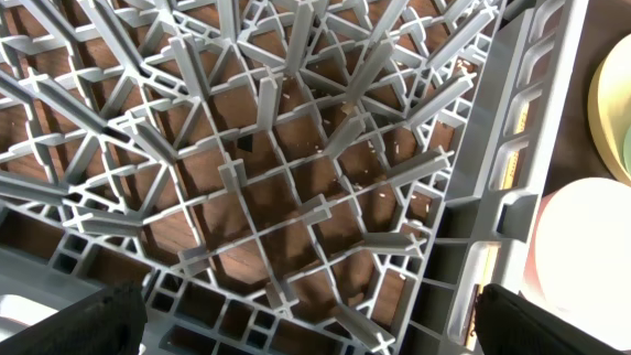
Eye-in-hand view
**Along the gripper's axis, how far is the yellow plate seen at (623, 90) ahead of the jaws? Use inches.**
10.2

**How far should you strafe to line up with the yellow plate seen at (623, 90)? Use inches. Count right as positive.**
+11.5

